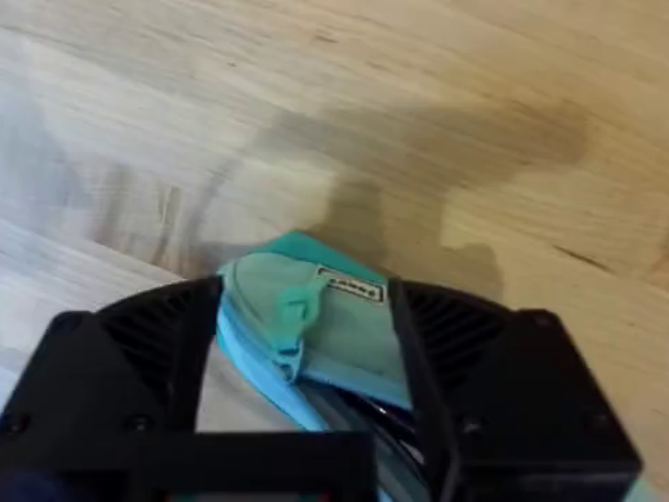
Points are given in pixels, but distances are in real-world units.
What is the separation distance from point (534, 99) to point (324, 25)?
0.114 m

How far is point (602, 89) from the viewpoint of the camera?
0.265 metres

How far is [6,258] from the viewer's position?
279 mm

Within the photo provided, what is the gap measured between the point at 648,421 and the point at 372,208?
187 millimetres

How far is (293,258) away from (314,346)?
0.184 feet

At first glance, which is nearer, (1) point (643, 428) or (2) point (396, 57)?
(2) point (396, 57)

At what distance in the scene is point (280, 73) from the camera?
265 mm

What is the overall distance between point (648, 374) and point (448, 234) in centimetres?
13.0

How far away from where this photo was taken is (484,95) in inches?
10.45

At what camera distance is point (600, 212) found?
273 mm

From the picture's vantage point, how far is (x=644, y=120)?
0.876 ft

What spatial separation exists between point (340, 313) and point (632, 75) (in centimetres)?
19.0

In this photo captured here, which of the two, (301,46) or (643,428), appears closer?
(301,46)

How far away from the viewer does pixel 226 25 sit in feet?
0.860

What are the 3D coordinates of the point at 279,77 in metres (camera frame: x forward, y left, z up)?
(0.265, 0.029, 0.091)

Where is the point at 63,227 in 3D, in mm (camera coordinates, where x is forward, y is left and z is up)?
(276, 152, 13)

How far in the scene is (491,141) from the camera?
0.880 ft

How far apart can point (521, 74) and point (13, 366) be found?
32.3 centimetres

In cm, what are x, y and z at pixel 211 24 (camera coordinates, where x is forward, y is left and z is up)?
(26.2, 6.5, 11.9)

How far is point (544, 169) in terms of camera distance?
0.270 m

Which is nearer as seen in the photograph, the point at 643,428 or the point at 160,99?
the point at 160,99
